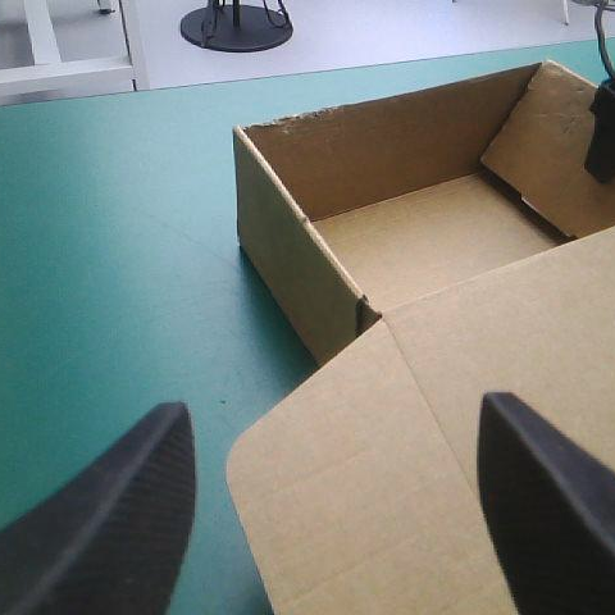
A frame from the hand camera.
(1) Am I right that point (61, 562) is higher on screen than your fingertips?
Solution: no
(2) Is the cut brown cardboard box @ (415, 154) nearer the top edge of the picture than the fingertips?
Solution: yes
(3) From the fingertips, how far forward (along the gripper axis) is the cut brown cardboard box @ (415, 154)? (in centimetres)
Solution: 41.3 cm
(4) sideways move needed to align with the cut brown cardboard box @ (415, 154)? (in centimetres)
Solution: right: 7.2 cm
